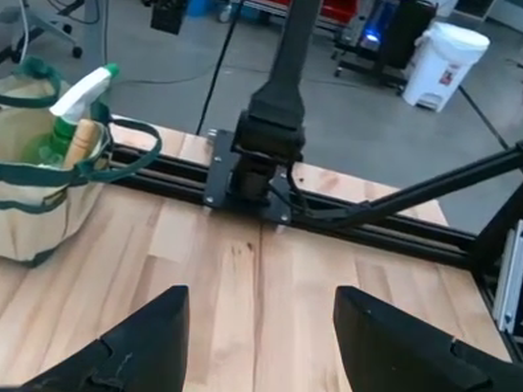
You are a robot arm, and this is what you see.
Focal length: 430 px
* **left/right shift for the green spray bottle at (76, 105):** Left: 17 cm
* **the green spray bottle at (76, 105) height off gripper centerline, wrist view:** Up: 3 cm
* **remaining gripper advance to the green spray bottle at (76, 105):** 37 cm
